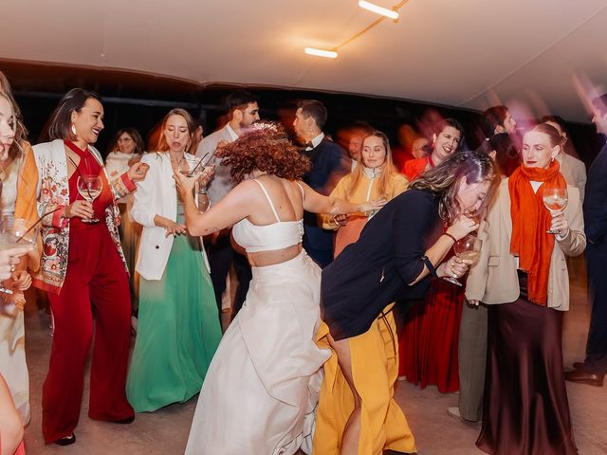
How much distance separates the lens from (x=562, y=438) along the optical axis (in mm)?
2953

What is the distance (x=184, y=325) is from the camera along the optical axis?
3867mm

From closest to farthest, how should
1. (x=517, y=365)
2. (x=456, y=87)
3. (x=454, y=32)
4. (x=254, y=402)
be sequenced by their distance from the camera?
(x=254, y=402) → (x=517, y=365) → (x=454, y=32) → (x=456, y=87)

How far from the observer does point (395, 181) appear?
4191 millimetres

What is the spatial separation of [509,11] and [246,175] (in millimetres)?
3852

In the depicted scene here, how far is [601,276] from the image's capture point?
4.47 metres

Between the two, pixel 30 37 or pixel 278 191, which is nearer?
pixel 278 191

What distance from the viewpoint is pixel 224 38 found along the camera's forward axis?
641 centimetres

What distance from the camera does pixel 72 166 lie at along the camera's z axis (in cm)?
315

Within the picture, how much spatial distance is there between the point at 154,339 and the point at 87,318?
0.62m

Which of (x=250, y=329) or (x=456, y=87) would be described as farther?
(x=456, y=87)

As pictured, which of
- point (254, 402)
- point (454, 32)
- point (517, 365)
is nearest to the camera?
point (254, 402)

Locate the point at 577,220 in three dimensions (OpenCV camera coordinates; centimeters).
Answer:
(134, -3, 297)

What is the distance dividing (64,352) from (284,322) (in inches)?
50.3

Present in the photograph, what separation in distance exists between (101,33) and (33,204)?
3990 millimetres

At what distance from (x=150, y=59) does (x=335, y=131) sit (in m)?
3.25

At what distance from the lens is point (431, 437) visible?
3.35m

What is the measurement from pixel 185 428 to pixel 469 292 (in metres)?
1.73

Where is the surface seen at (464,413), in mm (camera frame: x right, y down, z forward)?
(935, 1083, 3539)

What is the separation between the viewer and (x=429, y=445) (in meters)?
3.24

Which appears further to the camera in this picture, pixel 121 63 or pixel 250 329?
pixel 121 63

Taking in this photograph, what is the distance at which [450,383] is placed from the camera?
406 centimetres

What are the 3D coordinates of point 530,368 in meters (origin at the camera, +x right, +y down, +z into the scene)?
(1.11, 0.69, 2.98)
